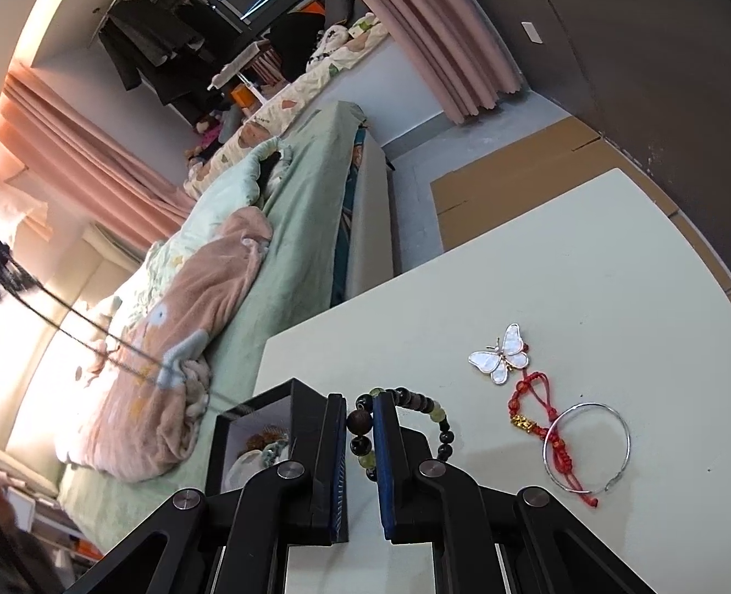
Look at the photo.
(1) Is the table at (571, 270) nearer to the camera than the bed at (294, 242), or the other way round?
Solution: the table
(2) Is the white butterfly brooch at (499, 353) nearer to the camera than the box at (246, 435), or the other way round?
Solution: the white butterfly brooch
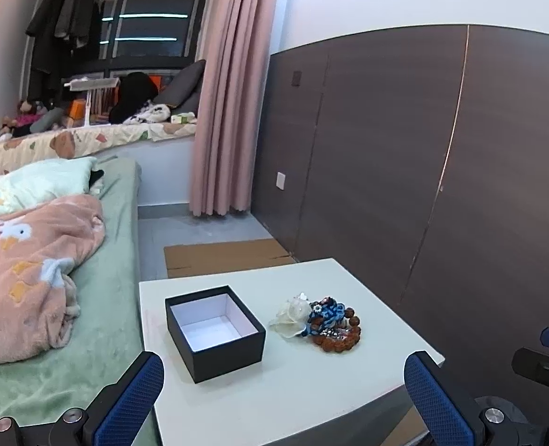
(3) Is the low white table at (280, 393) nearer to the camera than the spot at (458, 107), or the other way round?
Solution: the low white table at (280, 393)
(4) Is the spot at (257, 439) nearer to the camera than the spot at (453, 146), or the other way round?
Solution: the spot at (257, 439)
